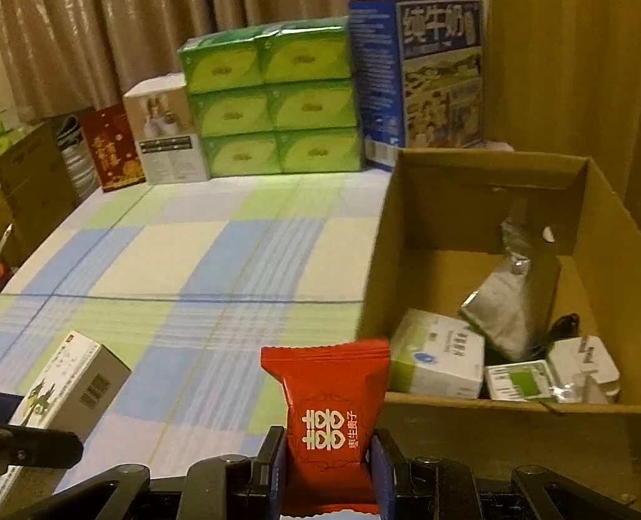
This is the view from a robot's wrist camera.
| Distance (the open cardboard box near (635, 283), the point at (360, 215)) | 370 mm |
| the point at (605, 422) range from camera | 181 mm |
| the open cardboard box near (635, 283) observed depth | 298 mm |
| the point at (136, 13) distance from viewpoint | 1404 mm |
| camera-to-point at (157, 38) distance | 1477 mm |
